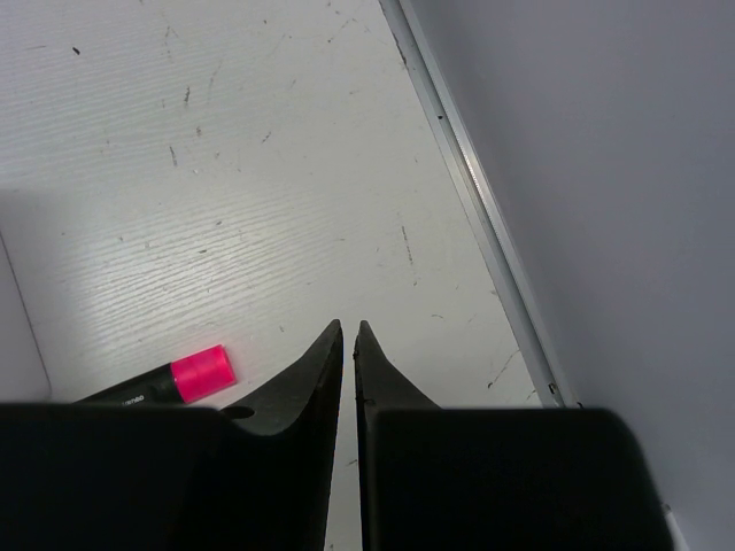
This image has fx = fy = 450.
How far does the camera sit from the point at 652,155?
around 0.25 m
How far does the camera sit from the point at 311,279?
around 0.31 m
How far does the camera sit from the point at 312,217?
around 0.32 m
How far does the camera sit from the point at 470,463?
around 0.03 m
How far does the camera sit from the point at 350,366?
around 0.10 m
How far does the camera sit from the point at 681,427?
around 0.30 m
